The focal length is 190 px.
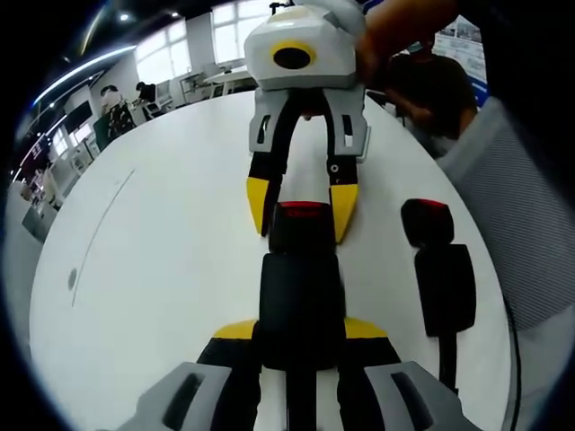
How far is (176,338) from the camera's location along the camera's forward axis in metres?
0.111

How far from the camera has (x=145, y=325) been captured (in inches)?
4.46

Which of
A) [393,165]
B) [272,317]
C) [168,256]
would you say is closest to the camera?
[272,317]

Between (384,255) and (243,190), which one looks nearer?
(384,255)

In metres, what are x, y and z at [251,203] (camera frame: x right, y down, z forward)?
(-0.038, -0.022, 0.158)

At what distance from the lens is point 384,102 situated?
2.531 ft

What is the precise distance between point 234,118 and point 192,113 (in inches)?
8.52

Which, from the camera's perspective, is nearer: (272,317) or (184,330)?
(272,317)

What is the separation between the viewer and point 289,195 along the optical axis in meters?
0.196

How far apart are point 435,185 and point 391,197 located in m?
0.092

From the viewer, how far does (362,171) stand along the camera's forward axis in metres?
0.220

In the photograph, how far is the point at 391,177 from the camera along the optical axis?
215 millimetres

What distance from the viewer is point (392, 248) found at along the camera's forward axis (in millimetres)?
157

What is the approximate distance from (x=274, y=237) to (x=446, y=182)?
0.878 feet

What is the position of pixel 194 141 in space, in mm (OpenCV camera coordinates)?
(-192, -166, 295)

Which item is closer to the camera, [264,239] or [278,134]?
[278,134]

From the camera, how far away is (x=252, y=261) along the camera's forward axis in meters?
0.153

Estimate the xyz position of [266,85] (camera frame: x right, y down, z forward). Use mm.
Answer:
(-25, -120, 124)

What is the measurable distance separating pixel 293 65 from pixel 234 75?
1.972 meters

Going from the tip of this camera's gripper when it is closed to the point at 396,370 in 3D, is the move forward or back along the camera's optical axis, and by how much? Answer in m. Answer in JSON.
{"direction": "back", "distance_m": 0.064}

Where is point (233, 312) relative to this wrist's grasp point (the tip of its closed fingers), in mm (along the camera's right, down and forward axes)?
(-51, 4, 12)

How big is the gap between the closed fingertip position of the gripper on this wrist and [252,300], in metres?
0.041

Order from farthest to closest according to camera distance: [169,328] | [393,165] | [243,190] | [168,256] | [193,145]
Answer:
[193,145]
[393,165]
[243,190]
[168,256]
[169,328]

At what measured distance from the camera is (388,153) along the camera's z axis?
0.820ft

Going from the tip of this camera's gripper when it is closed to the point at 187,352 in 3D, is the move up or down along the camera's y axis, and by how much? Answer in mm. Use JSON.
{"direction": "down", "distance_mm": 36}

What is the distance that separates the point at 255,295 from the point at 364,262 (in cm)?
9.1
